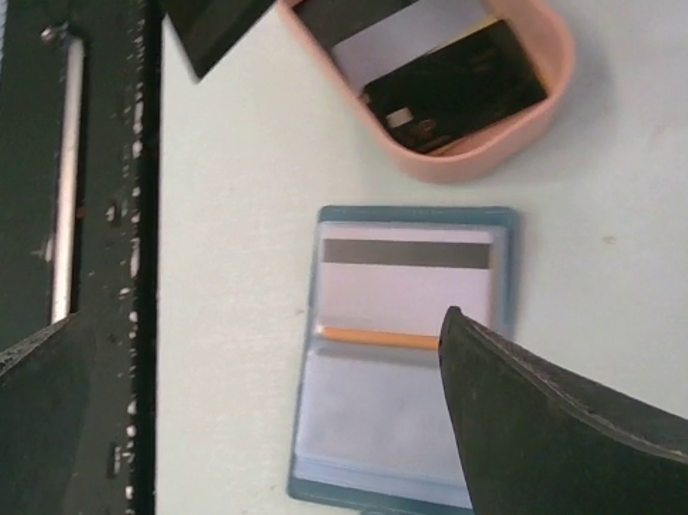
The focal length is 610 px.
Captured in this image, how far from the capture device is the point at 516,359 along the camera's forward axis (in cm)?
11.5

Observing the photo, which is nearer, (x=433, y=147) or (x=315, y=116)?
(x=433, y=147)

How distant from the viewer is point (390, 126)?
344mm

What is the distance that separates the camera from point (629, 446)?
0.078m

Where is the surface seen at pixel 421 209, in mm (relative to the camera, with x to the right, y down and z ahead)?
(41, -26, 337)

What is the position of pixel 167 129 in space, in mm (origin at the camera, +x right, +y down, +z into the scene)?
(-115, -84, 385)

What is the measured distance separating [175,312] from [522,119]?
215 mm

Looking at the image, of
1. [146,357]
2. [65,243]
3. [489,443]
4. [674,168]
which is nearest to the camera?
[489,443]

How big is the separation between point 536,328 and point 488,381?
0.205m

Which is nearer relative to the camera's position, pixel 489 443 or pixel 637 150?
pixel 489 443

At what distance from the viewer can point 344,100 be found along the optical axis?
0.366 metres

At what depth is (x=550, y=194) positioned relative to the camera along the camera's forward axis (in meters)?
0.329

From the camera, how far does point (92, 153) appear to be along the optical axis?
1.283ft

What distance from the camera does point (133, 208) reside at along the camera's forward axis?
37.4cm

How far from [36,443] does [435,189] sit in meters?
0.269

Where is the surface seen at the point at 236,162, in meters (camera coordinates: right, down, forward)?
(-0.067, -0.058, 0.370)

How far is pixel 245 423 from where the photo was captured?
0.329m

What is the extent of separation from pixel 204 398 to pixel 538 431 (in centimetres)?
26.7

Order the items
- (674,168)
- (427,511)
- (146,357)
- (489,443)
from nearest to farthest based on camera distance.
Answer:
(489,443)
(427,511)
(674,168)
(146,357)

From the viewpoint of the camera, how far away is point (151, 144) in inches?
15.33

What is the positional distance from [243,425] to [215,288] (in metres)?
0.080

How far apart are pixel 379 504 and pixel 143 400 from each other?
0.478ft
